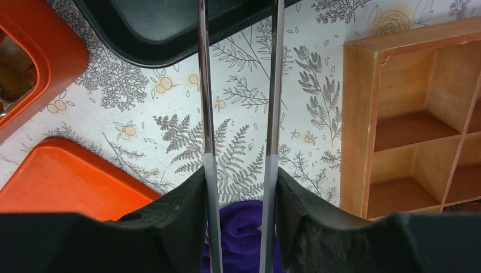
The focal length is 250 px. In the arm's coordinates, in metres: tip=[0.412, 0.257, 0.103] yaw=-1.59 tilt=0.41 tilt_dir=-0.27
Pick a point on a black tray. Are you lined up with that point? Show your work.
Black tray: pixel (146, 28)
Spot straight below the gripper: (231, 112)
Offset right in the image ~ -0.065 m
Offset up in the image ~ 0.075 m
Image right, in the arm's axes = (cos(yaw), sin(yaw)) = (cos(-1.59), sin(-1.59)) = (-0.019, -1.000)
Image up, in the arm's axes = (-sin(yaw), cos(yaw)) = (1.000, -0.019)
Move = offset right * image right + offset up * image up = -0.065 * (-0.019, -1.000) + 0.075 * (1.000, -0.019) = (0.076, 0.064) m
Target = tip + move = (0.412, 0.257) + (0.076, 0.064) = (0.488, 0.321) m
Distance to move = sqrt(0.076**2 + 0.064**2) = 0.099 m
Lined up (within 0.02 m)? 0.099 >= 0.02, so no
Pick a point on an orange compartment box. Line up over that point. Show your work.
Orange compartment box: pixel (32, 24)
Spot straight below the gripper: (231, 112)
Offset right in the image ~ -0.126 m
Offset up in the image ~ 0.080 m
Image right, in the arm's axes = (cos(yaw), sin(yaw)) = (cos(-1.59), sin(-1.59)) = (-0.019, -1.000)
Image up, in the arm's axes = (-sin(yaw), cos(yaw)) = (1.000, -0.019)
Move = offset right * image right + offset up * image up = -0.126 * (-0.019, -1.000) + 0.080 * (1.000, -0.019) = (0.082, 0.124) m
Target = tip + move = (0.412, 0.257) + (0.082, 0.124) = (0.494, 0.381) m
Distance to move = sqrt(0.082**2 + 0.124**2) = 0.149 m
Already lined up (within 0.02 m)? 0.149 >= 0.02, so no
